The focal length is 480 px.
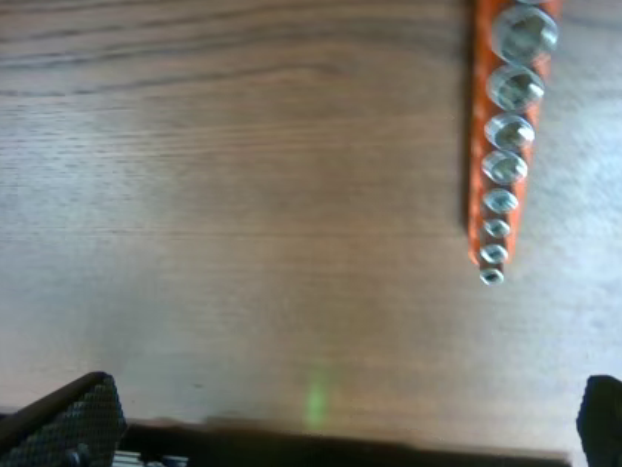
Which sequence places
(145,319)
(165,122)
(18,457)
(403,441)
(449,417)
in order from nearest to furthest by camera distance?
(18,457) → (165,122) → (145,319) → (449,417) → (403,441)

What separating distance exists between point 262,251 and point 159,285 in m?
0.071

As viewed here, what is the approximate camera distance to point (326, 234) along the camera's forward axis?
203 millimetres

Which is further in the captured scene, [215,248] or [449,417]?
[449,417]

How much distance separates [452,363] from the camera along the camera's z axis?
0.859 feet

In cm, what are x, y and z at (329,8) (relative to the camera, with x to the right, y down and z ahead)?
(0.5, -6.3, 13.2)

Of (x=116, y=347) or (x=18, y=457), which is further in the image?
(x=116, y=347)

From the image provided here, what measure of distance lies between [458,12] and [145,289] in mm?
207

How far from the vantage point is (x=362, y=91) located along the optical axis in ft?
0.490

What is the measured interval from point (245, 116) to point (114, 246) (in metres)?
0.112

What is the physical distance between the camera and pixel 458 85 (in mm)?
141

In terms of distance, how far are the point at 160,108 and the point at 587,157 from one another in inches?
5.72

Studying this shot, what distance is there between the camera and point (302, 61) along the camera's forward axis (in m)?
0.146

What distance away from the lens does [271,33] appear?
0.141m

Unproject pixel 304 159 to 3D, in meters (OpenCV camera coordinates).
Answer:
(-0.002, -0.027, 0.175)

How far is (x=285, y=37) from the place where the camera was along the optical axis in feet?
0.464

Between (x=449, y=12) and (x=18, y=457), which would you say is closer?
(x=18, y=457)

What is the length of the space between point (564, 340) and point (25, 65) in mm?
253

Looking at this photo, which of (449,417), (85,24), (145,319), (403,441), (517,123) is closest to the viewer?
(517,123)

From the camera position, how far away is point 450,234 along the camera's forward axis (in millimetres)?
189

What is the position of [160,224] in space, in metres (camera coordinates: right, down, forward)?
(-0.066, -0.004, 0.218)

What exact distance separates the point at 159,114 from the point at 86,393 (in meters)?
0.111

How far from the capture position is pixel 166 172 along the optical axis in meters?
0.193
